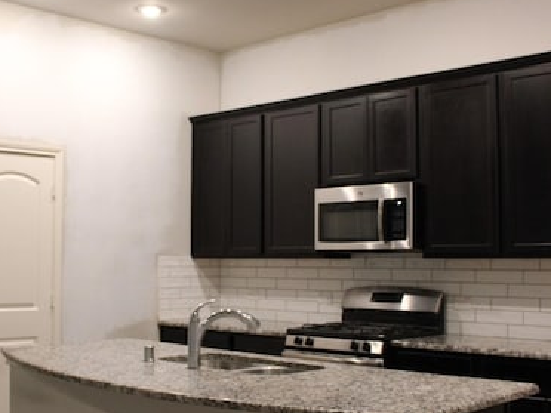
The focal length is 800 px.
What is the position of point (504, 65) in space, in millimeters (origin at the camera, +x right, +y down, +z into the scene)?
(1260, -775, 4501)

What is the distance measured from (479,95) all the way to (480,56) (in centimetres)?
49

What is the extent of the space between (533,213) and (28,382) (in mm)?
2743

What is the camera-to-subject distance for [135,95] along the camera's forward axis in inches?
233

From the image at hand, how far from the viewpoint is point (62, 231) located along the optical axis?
5.39m

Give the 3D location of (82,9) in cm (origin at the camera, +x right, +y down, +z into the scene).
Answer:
(-131, -134, 538)

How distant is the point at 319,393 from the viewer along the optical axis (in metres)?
2.52

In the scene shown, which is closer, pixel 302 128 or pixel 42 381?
pixel 42 381

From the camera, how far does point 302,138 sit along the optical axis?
553 centimetres

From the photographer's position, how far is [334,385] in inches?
105

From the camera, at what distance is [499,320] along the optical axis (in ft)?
15.7

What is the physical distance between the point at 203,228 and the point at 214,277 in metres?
0.48

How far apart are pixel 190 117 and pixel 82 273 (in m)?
1.56

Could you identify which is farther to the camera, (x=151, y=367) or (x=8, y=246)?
(x=8, y=246)

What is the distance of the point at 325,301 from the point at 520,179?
1836 mm

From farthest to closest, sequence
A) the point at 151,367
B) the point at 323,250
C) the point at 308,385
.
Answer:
the point at 323,250, the point at 151,367, the point at 308,385

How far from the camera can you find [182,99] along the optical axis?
626 cm

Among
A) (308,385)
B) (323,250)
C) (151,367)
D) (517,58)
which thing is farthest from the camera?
(323,250)

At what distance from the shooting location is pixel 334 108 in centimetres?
534

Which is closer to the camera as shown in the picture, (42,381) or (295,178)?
(42,381)

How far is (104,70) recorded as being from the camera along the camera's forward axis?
225 inches

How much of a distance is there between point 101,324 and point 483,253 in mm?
2688

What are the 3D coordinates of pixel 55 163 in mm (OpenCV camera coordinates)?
(-1493, -292, 5354)
